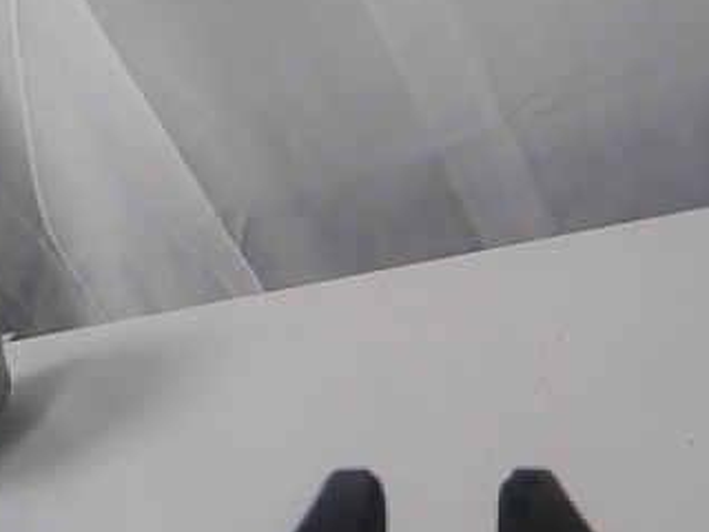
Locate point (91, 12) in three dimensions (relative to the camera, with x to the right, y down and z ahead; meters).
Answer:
(-0.184, -0.179, 0.784)

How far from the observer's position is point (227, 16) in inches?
29.77

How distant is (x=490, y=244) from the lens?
0.812 m

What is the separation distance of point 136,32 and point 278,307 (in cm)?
22.0

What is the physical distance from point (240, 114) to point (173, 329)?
0.172 metres

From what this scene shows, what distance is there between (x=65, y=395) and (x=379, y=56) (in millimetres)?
336

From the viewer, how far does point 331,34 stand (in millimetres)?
742

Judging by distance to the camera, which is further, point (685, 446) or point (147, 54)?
point (147, 54)

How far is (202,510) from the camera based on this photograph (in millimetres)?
630

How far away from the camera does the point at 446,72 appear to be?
735 millimetres

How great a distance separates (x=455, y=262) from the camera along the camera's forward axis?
2.502ft

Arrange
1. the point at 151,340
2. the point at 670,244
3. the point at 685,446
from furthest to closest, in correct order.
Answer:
the point at 151,340 > the point at 670,244 > the point at 685,446

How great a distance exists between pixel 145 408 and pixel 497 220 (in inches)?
11.14

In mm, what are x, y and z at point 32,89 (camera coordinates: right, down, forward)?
(-242, -133, 841)

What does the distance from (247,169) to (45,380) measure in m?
0.222

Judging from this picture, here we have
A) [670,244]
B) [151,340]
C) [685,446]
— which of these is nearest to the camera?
[685,446]

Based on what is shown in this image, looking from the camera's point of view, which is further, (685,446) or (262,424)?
(262,424)

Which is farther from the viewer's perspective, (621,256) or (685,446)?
(621,256)

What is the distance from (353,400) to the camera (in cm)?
66.5

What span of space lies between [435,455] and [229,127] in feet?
1.093

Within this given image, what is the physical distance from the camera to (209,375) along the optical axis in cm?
75.9

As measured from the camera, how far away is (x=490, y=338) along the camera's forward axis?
665 mm

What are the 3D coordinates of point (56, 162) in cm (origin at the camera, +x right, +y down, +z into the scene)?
(-23.4, -8.1, 87.9)
